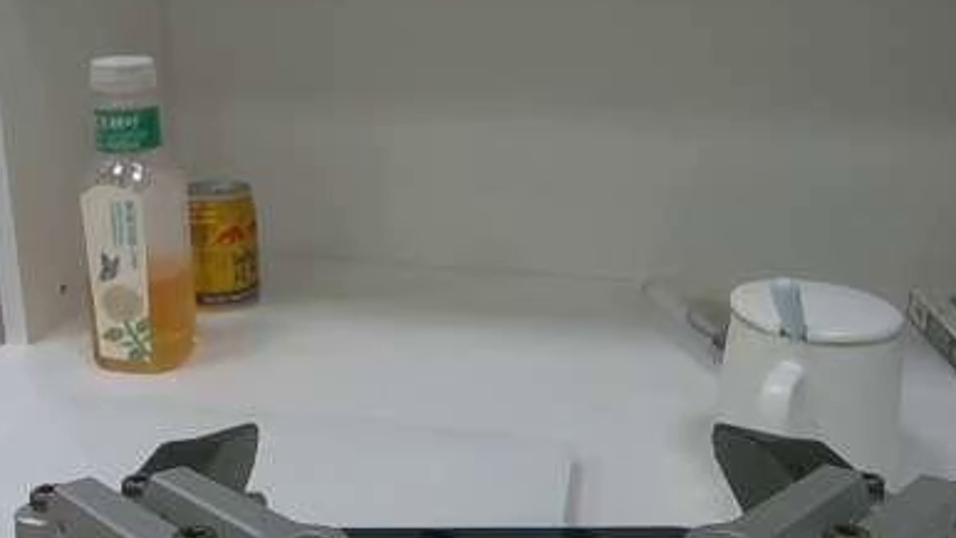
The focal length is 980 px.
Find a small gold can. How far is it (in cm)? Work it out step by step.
Position in the image: (224, 241)
Edge pixels: (220, 182), (229, 303)
Apparent size = √((229 − 220)² + (303 − 182)²) = 121 px
True size ≈ 9.4 cm
Depth = focal length × true size / apparent size = 980 × 9.4 / 121 = 76.1 cm
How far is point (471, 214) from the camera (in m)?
0.84
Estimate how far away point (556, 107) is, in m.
0.80
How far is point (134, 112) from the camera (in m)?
0.61
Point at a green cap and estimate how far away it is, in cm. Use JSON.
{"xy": [125, 75], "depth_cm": 60.8}
